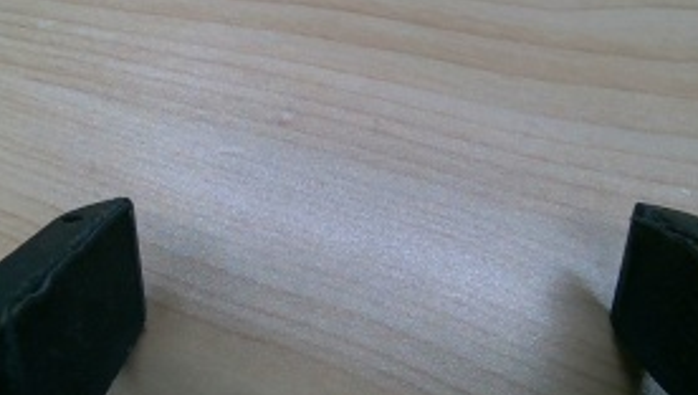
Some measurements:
Operator: Compute the depth of the surface at column 494, row 84 in camera coordinates.
Robot: 124 mm
Operator: Compute the depth of the surface at column 309, row 1 in camera coordinates.
Robot: 135 mm
Operator: Compute the depth of the surface at column 527, row 203 in camera coordinates.
Robot: 111 mm
Operator: Compute the depth of the surface at column 211, row 246 in camera coordinates.
Robot: 104 mm
